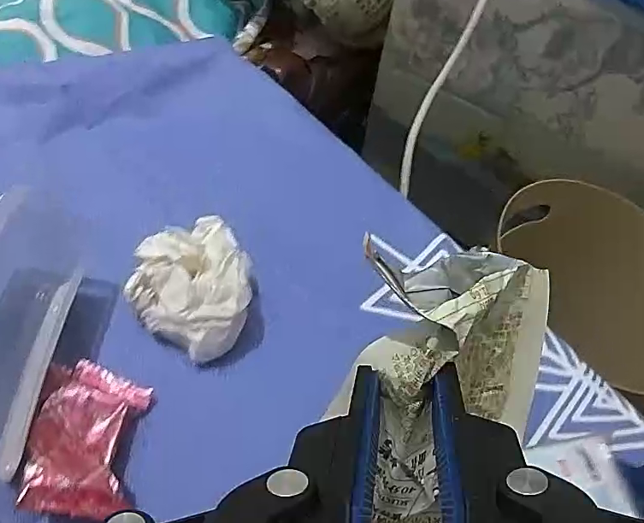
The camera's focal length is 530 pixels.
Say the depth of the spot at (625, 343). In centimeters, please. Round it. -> 43 centimeters.
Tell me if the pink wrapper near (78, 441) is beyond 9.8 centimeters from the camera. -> Yes.
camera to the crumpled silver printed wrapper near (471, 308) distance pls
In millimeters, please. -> 129 millimeters.
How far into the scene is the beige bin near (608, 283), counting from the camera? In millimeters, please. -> 451 millimeters.
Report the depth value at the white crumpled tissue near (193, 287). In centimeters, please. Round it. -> 25 centimeters.
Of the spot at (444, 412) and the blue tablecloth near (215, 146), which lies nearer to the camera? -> The spot at (444, 412).
